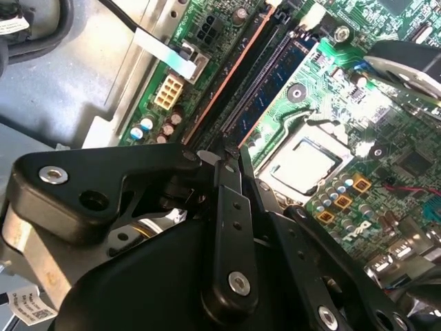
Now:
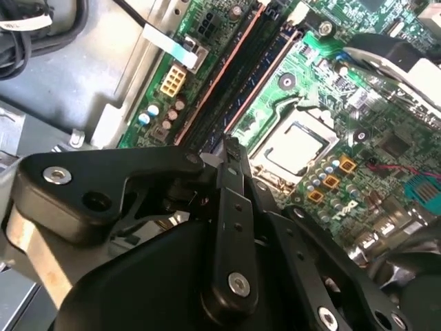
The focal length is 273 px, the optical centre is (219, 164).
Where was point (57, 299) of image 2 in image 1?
on the gripper
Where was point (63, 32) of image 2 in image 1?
[45, 36]
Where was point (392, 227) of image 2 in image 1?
[408, 249]
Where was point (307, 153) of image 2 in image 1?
[317, 171]
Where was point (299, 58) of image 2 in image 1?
[311, 67]
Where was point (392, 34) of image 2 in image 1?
[418, 41]
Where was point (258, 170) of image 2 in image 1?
hidden
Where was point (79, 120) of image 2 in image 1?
[66, 132]
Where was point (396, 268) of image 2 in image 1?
[416, 301]
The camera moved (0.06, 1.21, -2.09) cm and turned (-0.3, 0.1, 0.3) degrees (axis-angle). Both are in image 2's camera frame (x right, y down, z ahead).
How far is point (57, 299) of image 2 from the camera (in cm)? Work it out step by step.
Same point in image 1: it moves with the camera, so can't triangulate
Estimated depth ~ 6.1 cm
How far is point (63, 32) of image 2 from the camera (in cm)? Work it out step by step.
Same point in image 1: (45, 36)
Lens distortion: small
Corrected for the turn = (45, 36) rotated by (0.3, -0.1, -0.3) degrees = (43, 35)
Parallax in x = 43 - 63 = -20 px
Pixels from centre = 43 - 219 = -176 px
Depth = (focal length * move right - pixels from centre * move ahead) / parallax = (273 * 0.06 - (-176) * (-2.09)) / (-20) = (16.38 - 367.84) / (-20) = -351.46 / (-20) = 17.6 cm
